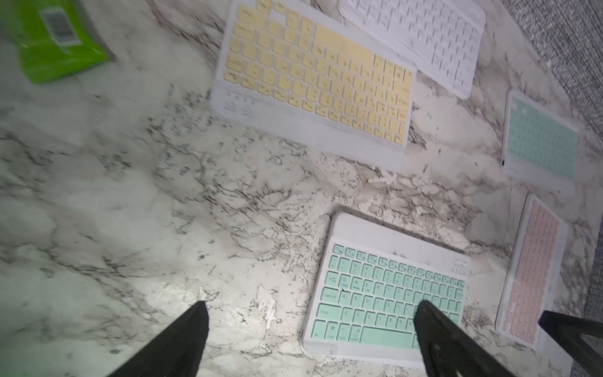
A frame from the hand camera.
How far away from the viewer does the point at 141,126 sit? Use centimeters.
18.8
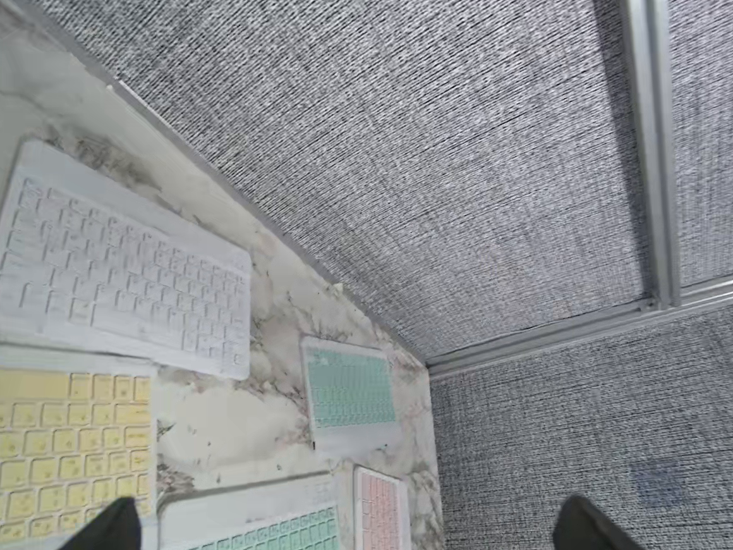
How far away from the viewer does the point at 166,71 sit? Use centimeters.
45.6
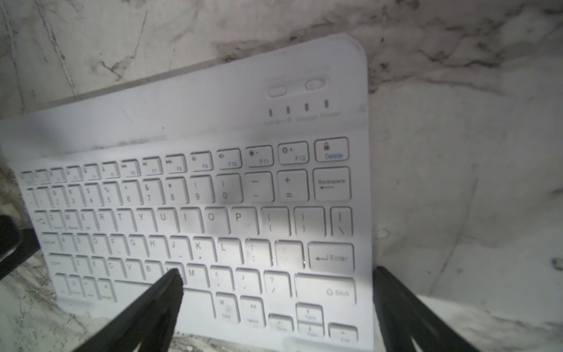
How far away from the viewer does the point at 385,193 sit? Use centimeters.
9.0
